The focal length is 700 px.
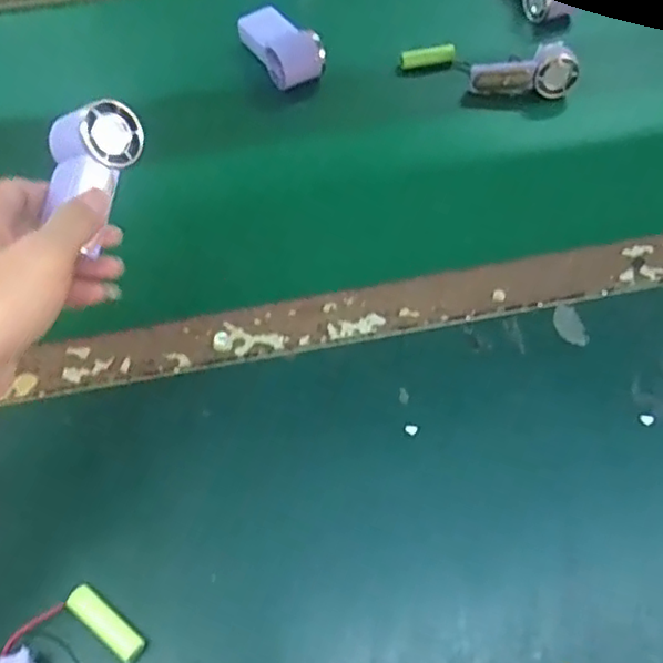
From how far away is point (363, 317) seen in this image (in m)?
0.507

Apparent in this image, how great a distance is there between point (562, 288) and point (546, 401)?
9.6 cm

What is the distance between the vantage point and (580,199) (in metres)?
0.663

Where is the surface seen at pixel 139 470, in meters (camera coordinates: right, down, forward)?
(-0.126, 0.091, 0.461)

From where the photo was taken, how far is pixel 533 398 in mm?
479

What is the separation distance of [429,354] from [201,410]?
0.162 m

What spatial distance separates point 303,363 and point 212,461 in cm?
9.1

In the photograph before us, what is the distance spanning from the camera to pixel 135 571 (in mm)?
428

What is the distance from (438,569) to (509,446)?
9.5 cm

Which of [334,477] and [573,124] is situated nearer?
[334,477]

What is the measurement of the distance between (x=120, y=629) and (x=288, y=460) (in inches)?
5.46

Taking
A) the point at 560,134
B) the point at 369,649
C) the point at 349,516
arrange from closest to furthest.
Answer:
1. the point at 369,649
2. the point at 349,516
3. the point at 560,134

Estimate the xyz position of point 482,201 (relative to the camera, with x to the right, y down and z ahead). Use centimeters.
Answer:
(14.2, -12.2, 65.9)

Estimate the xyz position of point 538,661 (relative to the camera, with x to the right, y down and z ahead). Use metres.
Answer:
(0.116, 0.185, 0.393)

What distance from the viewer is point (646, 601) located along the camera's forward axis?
1.345ft

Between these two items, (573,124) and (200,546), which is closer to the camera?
(200,546)

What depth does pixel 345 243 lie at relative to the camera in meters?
0.674

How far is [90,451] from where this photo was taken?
467 mm

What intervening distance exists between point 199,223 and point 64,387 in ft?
0.747

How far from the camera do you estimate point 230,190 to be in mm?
649

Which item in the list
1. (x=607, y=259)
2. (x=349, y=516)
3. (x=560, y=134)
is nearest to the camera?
(x=349, y=516)

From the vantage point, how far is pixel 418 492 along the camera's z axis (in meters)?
0.444

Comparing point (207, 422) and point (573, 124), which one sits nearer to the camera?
point (207, 422)
